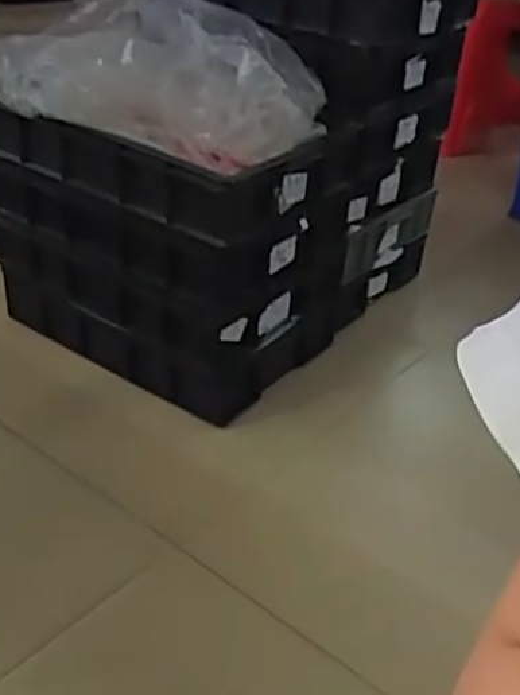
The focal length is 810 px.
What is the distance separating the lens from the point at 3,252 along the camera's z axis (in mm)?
1527

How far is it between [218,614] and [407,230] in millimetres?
1139

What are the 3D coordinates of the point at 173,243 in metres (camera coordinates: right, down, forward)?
(-0.139, -0.167, 1.324)

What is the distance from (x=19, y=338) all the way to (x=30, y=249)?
193 mm

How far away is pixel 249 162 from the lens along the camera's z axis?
4.315 feet

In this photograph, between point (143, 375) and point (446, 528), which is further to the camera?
point (143, 375)

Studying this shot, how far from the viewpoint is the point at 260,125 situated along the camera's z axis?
4.207 ft

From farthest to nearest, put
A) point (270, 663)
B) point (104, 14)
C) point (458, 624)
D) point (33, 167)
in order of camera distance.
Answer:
point (104, 14) → point (33, 167) → point (458, 624) → point (270, 663)

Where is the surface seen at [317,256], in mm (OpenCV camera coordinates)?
(112, -176, 1585)

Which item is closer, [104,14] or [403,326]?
[104,14]

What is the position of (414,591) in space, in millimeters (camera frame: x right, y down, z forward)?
(238, 378, 1215)

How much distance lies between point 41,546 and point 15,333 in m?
0.52

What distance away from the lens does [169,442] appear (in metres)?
1.48

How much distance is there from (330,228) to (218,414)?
42.6cm

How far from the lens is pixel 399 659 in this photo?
118.3 cm

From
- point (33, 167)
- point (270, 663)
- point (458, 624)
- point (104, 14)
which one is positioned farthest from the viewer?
point (104, 14)

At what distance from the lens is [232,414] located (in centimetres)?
152.8

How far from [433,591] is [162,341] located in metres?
0.61

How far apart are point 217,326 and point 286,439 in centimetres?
27.9

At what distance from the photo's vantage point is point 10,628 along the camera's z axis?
3.694 feet

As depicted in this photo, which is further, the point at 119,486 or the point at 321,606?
the point at 119,486

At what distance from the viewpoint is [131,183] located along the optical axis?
132.2 centimetres

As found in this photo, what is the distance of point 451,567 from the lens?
1.23 metres
